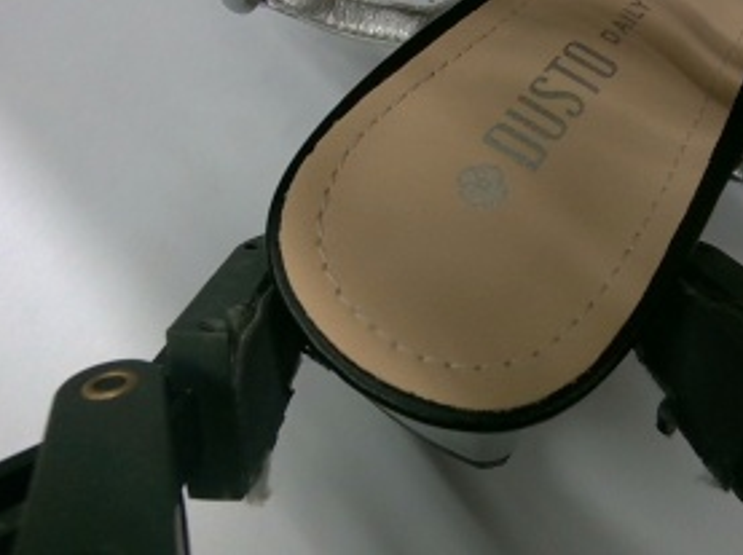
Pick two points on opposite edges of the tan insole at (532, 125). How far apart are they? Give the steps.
Actual size: about 4.8 cm
Edge pixels: (455, 28), (652, 275)
Size in the image = sqrt((652 - 455)^2 + (275 - 28)^2) = 316 px
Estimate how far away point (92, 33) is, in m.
0.169
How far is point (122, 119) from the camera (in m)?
0.159
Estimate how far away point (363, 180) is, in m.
0.080
